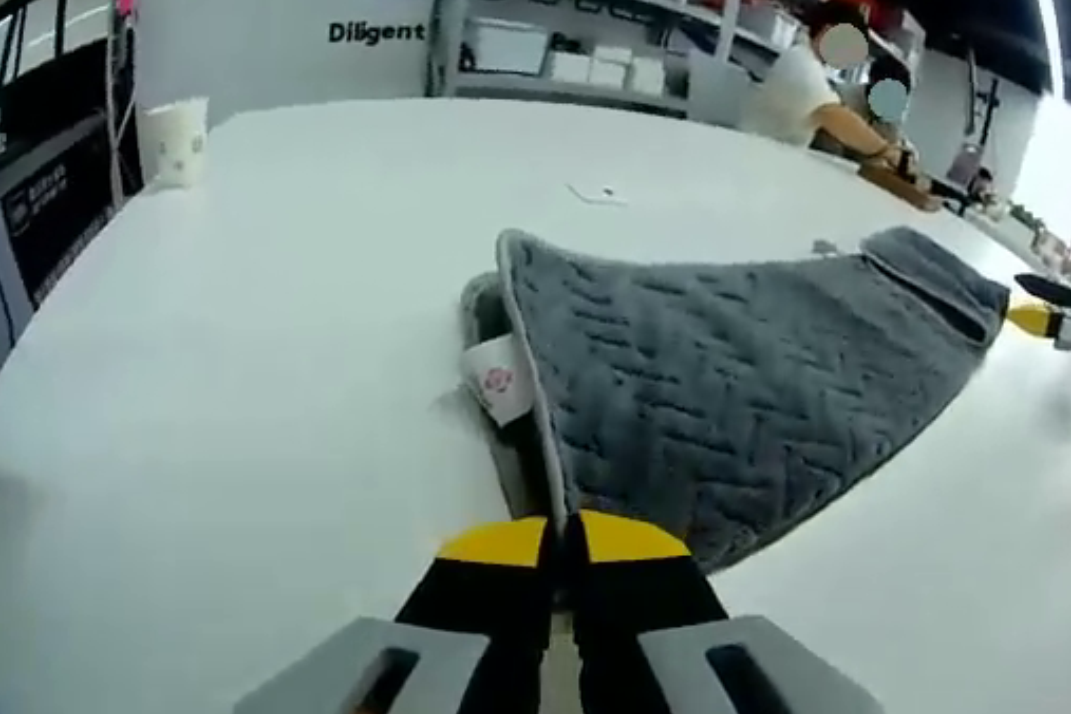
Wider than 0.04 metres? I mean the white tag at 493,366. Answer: Nope
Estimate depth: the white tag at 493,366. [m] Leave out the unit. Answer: 0.167
